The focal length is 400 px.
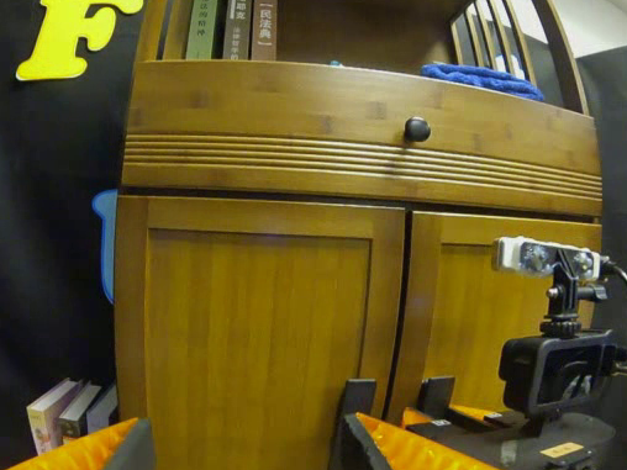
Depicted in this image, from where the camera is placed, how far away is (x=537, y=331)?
429mm

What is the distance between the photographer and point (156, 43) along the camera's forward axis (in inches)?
15.34

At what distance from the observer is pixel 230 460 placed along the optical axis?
385 mm

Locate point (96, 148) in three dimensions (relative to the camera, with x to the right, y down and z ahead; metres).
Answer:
(-0.448, -0.211, 0.721)

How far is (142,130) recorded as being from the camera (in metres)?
0.350

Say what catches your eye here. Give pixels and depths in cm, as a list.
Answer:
- round knob (415, 128): 37.4 cm
- blue cloth (481, 75): 50.0 cm
- wooden shoe cabinet (321, 143): 38.0 cm

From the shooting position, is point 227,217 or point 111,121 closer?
point 227,217

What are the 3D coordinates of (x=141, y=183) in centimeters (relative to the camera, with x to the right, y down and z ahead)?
(-16.3, -5.7, 34.8)

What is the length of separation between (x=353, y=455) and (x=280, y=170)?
0.971 ft

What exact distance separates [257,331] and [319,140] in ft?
0.737

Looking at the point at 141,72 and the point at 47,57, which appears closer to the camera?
the point at 141,72

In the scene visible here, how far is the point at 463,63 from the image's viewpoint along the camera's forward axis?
81.2 cm

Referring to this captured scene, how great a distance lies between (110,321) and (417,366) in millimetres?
650

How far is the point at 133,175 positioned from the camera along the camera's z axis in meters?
0.347

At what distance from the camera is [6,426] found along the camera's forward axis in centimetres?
66.8

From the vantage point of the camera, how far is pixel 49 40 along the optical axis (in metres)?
0.674

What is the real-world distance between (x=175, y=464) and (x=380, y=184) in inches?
16.83
